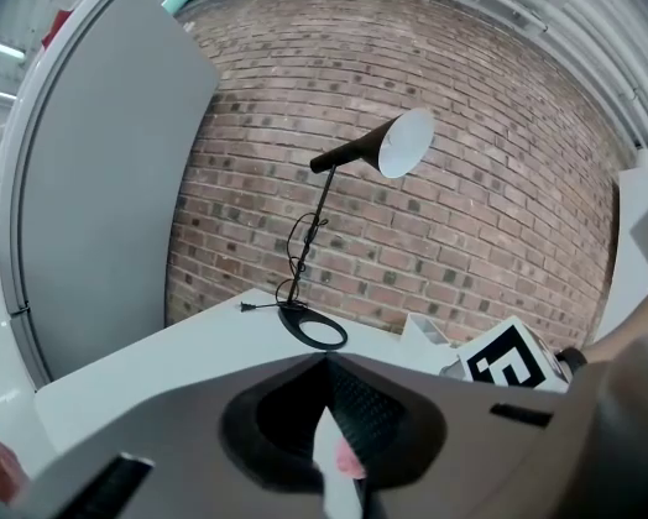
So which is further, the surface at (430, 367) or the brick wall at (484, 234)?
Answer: The brick wall at (484, 234).
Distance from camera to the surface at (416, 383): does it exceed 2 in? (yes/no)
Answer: Yes.
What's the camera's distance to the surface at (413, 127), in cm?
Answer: 31.1 cm.
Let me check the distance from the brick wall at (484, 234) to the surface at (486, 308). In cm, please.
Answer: 26.1 cm.
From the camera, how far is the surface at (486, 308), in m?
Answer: 0.524 m.
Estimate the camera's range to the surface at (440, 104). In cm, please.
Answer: 47.3 cm.
